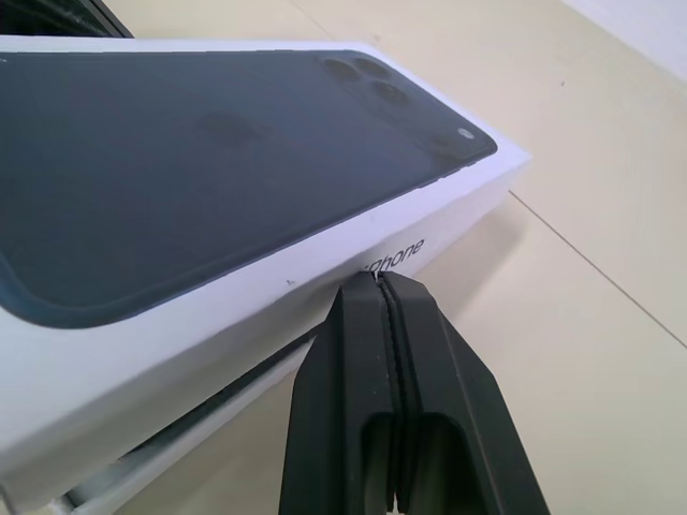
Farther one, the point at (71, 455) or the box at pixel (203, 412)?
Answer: the box at pixel (203, 412)
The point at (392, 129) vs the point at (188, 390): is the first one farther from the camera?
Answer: yes
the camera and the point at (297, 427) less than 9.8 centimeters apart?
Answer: yes
